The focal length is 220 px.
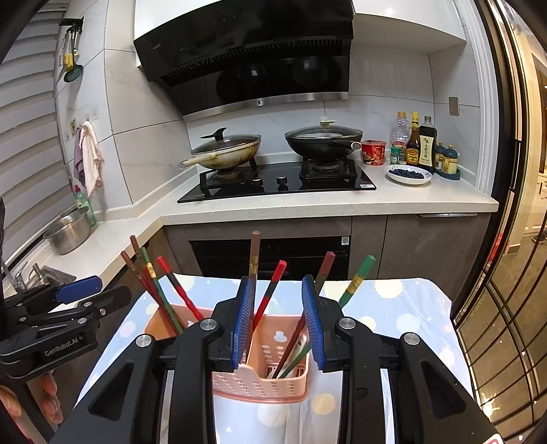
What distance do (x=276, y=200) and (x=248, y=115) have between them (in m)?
0.65

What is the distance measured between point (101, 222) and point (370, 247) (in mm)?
1169

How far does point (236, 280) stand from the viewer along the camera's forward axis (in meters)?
0.45

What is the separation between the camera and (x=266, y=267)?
797 millimetres

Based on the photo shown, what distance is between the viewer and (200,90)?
906 mm

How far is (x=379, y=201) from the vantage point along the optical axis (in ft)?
1.97

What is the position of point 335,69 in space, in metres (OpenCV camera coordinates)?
(0.276, -0.694, 0.771)

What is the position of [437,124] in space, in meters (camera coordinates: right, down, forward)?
(0.913, -0.560, 0.864)

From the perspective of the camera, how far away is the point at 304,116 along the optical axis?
1035 mm

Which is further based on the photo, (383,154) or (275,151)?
(275,151)

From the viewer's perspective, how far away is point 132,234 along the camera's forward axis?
0.64 meters

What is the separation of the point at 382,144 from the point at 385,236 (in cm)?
51.9

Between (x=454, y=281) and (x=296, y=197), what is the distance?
0.83 m

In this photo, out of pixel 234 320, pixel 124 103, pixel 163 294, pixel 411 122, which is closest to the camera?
pixel 234 320

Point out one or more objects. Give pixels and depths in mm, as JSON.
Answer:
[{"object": "pink basket", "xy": [261, 383], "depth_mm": 188}]

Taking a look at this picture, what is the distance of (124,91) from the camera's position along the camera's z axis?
24.27 inches

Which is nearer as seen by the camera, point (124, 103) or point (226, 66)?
point (124, 103)

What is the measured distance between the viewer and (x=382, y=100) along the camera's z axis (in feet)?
3.00
